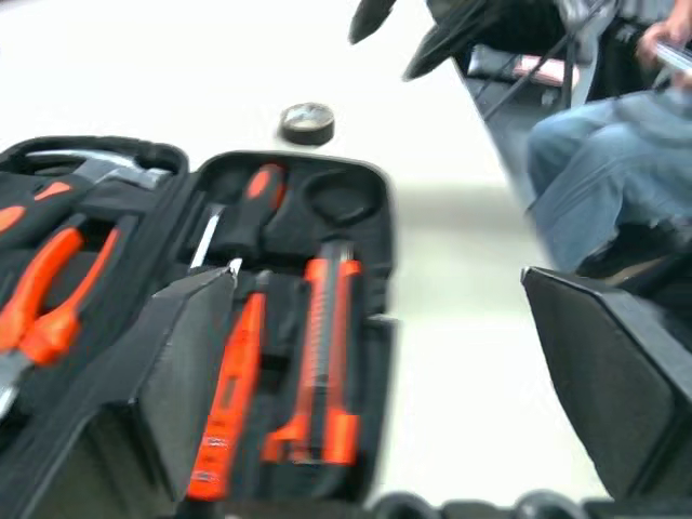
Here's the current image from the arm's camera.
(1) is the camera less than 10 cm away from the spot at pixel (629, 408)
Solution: yes
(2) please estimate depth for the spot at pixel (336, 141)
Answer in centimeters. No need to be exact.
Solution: around 37 cm
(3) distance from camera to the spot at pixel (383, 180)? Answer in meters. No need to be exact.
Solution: around 0.30 m
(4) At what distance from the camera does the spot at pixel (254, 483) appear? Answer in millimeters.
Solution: around 178 mm
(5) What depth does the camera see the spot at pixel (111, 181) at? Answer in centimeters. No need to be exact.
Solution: around 29 cm
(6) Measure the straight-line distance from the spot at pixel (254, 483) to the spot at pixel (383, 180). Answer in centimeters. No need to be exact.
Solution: around 21 cm
